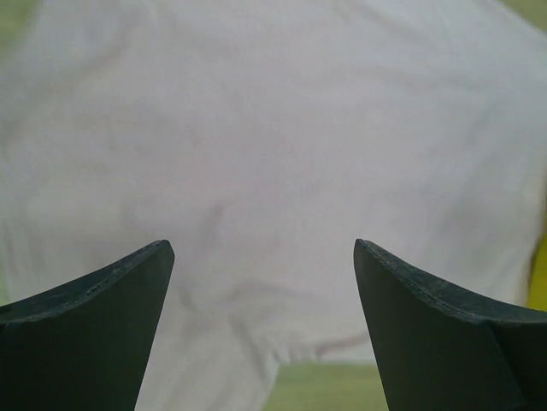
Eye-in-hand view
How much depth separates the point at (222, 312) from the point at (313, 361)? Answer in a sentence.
The distance from the camera to the point at (313, 361) minus the distance to the point at (222, 312) comes out to 4.5 cm.
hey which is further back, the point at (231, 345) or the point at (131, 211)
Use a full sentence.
Checking the point at (231, 345) against the point at (131, 211), the farther from the camera turns out to be the point at (231, 345).
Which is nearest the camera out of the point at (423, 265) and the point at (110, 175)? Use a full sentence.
Between the point at (423, 265) and the point at (110, 175), the one closer to the camera is the point at (110, 175).
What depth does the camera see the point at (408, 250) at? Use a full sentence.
The distance from the camera to the point at (408, 250) is 38.7 cm.
